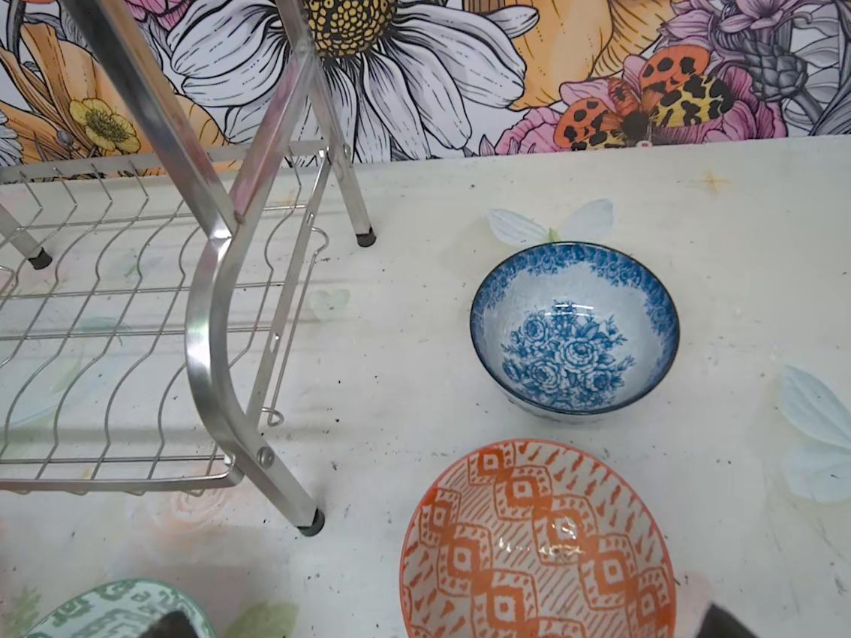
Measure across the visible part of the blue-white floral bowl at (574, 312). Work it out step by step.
Actual span ≈ 10.6 cm
Opposite edges: (557, 242), (592, 414)
Span in the image = √((592 - 557)² + (414 - 242)²) = 176 px
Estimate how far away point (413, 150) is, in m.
0.51
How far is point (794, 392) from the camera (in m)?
0.31
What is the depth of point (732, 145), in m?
0.45
